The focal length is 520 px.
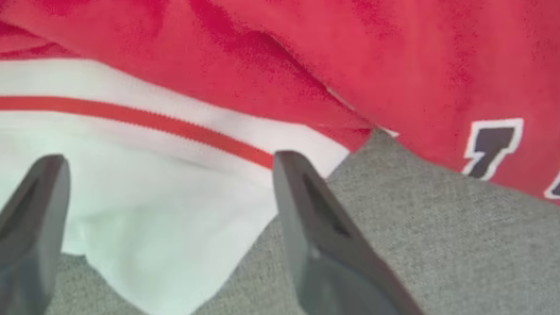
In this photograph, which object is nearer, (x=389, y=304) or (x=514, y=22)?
(x=389, y=304)

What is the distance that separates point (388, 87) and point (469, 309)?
99 millimetres

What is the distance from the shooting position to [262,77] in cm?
12.4

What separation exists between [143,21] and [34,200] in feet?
0.159

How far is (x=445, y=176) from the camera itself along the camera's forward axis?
0.586 ft

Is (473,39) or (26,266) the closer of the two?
(26,266)

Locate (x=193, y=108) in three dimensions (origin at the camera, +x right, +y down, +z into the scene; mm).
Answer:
(-21, -12, 127)

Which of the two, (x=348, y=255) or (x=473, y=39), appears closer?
(x=348, y=255)

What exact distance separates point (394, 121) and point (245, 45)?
1.63 inches

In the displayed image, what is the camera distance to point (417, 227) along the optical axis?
0.180m

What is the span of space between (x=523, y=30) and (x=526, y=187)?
0.048m

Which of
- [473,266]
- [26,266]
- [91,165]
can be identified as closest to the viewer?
[26,266]

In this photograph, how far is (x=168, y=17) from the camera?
0.365ft

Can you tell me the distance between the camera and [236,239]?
144 mm

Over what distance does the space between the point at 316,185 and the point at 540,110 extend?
0.078 metres

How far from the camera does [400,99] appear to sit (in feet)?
0.430

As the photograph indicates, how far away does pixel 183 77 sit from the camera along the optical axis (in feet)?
0.388

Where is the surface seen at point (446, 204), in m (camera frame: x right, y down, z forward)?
(0.052, 0.014, 0.181)

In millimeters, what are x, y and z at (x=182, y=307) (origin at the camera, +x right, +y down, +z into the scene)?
(-27, 41, 147)

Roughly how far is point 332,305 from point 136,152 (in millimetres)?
69

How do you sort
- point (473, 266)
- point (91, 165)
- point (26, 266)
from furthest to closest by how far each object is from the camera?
point (473, 266) → point (91, 165) → point (26, 266)

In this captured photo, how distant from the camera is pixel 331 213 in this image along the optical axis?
0.089 meters

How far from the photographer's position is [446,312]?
0.625 ft
